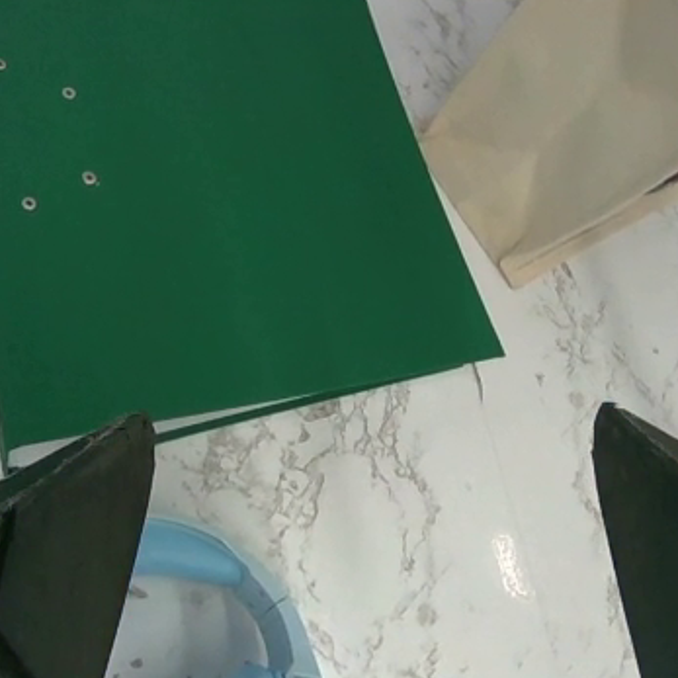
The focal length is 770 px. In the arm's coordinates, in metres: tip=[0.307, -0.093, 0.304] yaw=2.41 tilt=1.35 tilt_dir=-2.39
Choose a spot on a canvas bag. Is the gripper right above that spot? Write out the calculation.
Canvas bag: at (626, 65)
Going straight down, the gripper lands at: (157, 602)
Error right in the picture ≈ 0.194 m
Error up in the picture ≈ 0.271 m
Picture right, in the arm's axes = (cos(yaw), sin(yaw)) = (cos(2.41), sin(2.41)) = (-0.744, 0.668)
Picture up, in the arm's axes = (-sin(yaw), cos(yaw)) = (-0.668, -0.744)
Move = error right * picture right + error up * picture up = 0.194 * (-0.744, 0.668) + 0.271 * (-0.668, -0.744) = (-0.325, -0.072) m
Goal = tip + move = (0.307, -0.093) + (-0.325, -0.072) = (-0.018, -0.165) m
Length of the move = sqrt((-0.325)^2 + (-0.072)^2) = 0.333 m
Lined up (within 0.02 m)? 0.333 >= 0.02, so no
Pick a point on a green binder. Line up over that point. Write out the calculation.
Green binder: at (196, 192)
Going straight down, the gripper lands at: (157, 602)
Error right in the picture ≈ -0.014 m (measured in the arm's xy plane; from this camera angle, the point appears right of the landing spot)
Error up in the picture ≈ 0.206 m
Picture right, in the arm's axes = (cos(yaw), sin(yaw)) = (cos(2.41), sin(2.41)) = (-0.744, 0.668)
Picture up, in the arm's axes = (-sin(yaw), cos(yaw)) = (-0.668, -0.744)
Move = error right * picture right + error up * picture up = -0.014 * (-0.744, 0.668) + 0.206 * (-0.668, -0.744) = (-0.127, -0.163) m
Goal = tip + move = (0.307, -0.093) + (-0.127, -0.163) = (0.180, -0.256) m
Length of the move = sqrt((-0.127)^2 + (-0.163)^2) = 0.207 m
Lined up to begin with (within 0.02 m)? 0.207 >= 0.02, so no
